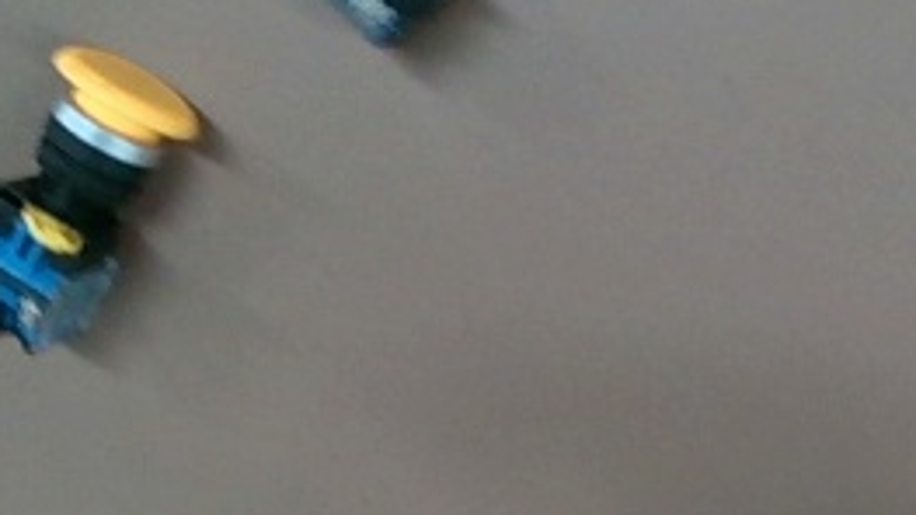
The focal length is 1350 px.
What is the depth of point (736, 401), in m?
0.39
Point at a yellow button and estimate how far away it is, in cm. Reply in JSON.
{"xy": [113, 92], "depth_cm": 34.8}
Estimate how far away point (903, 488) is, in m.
0.39
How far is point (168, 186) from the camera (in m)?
0.38
